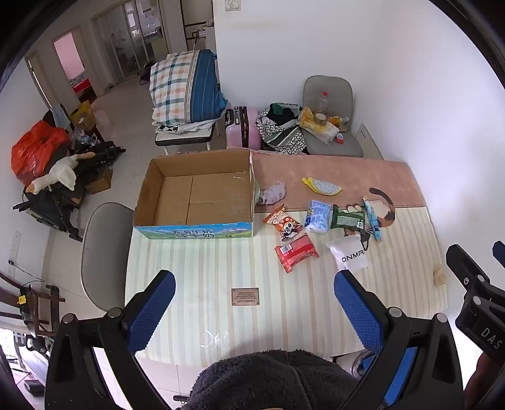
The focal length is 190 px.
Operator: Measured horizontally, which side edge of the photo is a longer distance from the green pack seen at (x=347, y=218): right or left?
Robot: Left.
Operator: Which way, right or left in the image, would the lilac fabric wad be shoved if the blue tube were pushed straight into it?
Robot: Left.
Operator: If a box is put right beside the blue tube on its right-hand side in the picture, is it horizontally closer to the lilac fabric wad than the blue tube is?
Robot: No.
